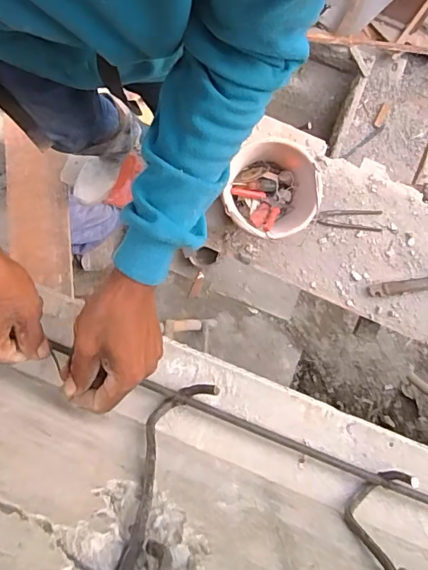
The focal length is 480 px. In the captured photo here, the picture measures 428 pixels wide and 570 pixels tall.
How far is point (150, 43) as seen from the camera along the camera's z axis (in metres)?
0.329

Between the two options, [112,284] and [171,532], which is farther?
[112,284]

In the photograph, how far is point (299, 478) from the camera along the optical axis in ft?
1.711

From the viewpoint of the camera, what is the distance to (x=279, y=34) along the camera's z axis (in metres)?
0.295

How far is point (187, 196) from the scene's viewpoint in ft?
1.261

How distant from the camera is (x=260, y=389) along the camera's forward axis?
54.7 centimetres

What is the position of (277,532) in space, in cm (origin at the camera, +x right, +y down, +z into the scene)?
(5.0, 18.3, 41.8)

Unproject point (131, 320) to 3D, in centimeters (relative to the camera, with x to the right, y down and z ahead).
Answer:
(-6.8, 2.5, 41.5)

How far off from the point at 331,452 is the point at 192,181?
1.061 ft

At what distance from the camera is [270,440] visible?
0.530 metres

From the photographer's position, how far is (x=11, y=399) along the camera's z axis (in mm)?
442

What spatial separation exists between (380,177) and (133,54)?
1.037m

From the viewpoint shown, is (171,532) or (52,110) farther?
(52,110)

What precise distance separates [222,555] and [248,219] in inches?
34.54

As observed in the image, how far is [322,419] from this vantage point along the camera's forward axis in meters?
0.544

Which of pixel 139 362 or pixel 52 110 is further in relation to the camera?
pixel 52 110

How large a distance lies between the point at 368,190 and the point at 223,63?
3.322 ft

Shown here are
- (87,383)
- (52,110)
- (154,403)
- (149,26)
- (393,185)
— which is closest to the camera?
(149,26)

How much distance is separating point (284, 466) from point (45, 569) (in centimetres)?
29.3

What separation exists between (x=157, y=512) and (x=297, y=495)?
6.69 inches

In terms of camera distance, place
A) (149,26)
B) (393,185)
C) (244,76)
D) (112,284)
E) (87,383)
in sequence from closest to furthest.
1. (149,26)
2. (244,76)
3. (112,284)
4. (87,383)
5. (393,185)

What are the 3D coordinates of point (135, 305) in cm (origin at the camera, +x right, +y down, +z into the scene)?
(-6.5, 1.2, 41.6)

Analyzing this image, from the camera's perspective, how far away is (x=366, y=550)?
1.493 feet
